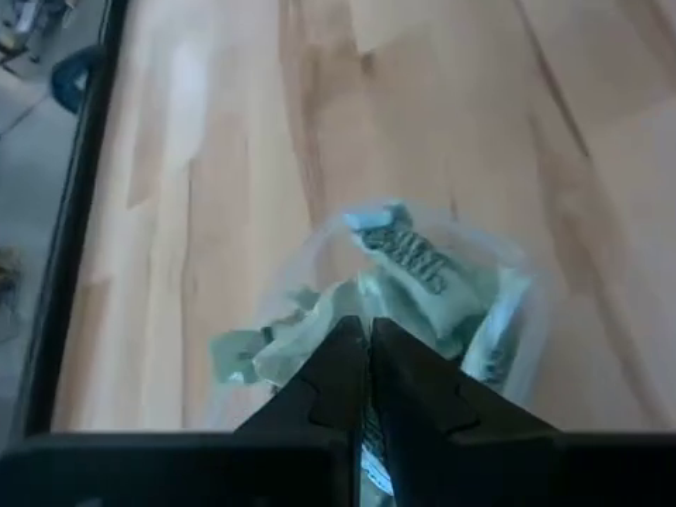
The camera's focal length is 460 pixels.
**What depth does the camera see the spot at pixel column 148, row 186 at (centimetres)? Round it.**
35

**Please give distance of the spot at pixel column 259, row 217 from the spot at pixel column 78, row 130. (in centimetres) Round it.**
27

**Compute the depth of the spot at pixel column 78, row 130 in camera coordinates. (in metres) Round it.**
0.42

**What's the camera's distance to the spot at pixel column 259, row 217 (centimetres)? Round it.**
27

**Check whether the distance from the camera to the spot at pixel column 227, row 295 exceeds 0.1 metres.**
Yes

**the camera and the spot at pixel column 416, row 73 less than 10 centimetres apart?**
No

